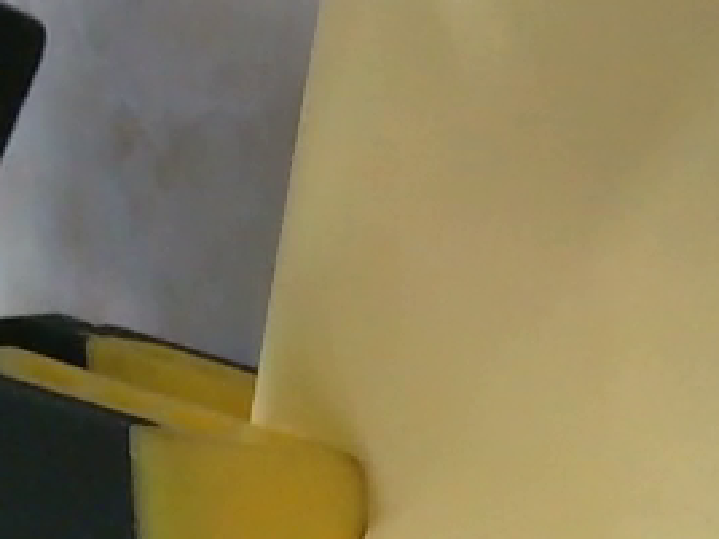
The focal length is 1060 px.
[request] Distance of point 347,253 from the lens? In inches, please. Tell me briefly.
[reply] Close to 7.1 inches.
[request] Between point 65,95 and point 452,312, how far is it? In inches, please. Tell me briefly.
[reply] Around 6.7 inches, point to point.
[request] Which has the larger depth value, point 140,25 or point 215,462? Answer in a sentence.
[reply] Point 140,25 is the more distant one.
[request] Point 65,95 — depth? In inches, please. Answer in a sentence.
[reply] The depth is 11.9 inches.
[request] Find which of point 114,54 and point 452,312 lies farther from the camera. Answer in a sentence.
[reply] It would be point 114,54.
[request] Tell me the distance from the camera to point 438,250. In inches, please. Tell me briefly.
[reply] Around 6.8 inches.
